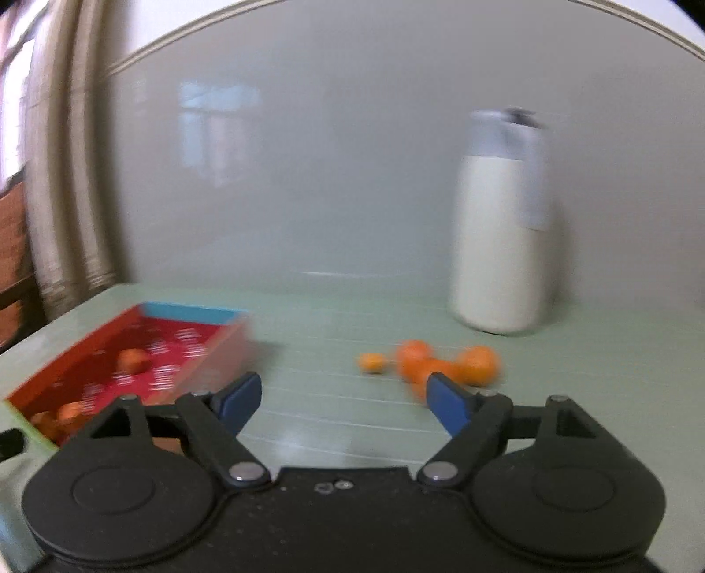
So how far away from us is point (109, 229) in this picture? Answer: 62.5 cm
Estimate how far from the lens point (83, 252) is. Answer: 59.5 cm
Depth to point (128, 311), please. Answer: 34.0 cm
Point (145, 223) or point (383, 156): which one is farther away from the camera? Answer: point (145, 223)
what depth is point (244, 305) at Answer: 49.2 cm
